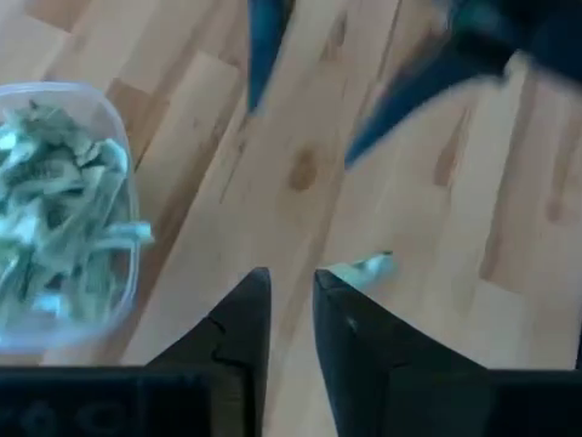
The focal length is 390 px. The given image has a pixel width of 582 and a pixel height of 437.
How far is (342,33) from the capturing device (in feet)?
1.06

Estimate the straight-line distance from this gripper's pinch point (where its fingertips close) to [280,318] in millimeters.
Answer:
164

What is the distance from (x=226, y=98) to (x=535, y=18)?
0.19m

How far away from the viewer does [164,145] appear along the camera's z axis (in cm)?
26.9

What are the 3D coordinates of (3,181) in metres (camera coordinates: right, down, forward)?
(-0.152, -0.020, 0.194)

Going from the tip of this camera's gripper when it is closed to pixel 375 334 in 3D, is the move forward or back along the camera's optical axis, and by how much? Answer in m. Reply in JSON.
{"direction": "back", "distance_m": 0.038}

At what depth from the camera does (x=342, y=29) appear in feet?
1.07

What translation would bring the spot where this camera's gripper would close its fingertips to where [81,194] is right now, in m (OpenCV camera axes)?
(-0.114, -0.033, 0.093)

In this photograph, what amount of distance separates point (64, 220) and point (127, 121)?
0.321 feet

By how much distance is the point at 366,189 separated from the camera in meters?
0.30

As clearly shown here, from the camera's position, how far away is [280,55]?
1.006 feet

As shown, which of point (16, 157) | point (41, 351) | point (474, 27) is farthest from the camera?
point (41, 351)

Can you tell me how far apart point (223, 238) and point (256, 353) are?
20.8 centimetres

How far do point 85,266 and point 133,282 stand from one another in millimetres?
28

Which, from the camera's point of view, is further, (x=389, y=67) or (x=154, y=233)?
(x=389, y=67)

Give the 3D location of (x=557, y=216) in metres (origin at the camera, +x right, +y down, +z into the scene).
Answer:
(0.219, -0.001, 0.341)

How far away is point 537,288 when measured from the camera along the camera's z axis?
0.32m

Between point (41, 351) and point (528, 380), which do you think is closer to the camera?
point (528, 380)

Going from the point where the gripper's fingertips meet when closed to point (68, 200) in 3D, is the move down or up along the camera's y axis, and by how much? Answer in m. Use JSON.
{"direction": "up", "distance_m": 0.030}

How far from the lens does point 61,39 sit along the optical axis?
0.27m

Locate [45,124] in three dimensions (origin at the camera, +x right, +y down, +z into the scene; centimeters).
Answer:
(-13.6, -5.2, 20.7)

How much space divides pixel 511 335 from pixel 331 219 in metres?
0.16

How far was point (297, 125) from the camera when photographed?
0.30 m

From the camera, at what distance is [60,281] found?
7.88 inches

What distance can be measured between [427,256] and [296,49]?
0.19m

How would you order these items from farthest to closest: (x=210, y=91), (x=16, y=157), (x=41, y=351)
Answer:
(x=210, y=91) > (x=41, y=351) > (x=16, y=157)

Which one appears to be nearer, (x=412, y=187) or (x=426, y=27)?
(x=412, y=187)
